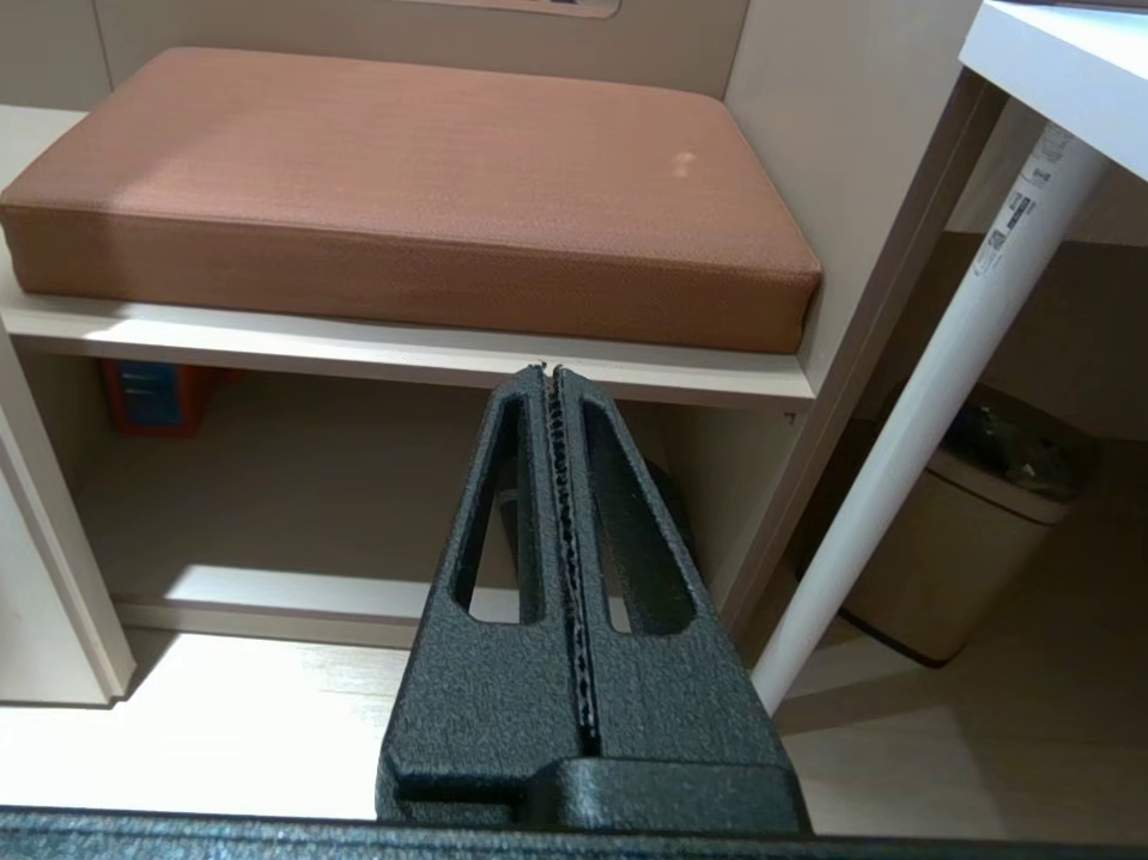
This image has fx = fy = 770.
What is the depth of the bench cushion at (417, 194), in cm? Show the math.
Real span ≈ 67.6 cm
Edge pixels: (31, 163), (795, 225)
Apparent span = sqrt((795 - 31)^2 + (225 - 163)^2) = 767 px
Distance from the camera = focal length * real span / apparent span = 770 * 67.6 / 767 = 67.9 cm
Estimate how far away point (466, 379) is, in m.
0.654
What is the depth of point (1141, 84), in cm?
33.4
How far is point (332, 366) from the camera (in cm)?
65.3
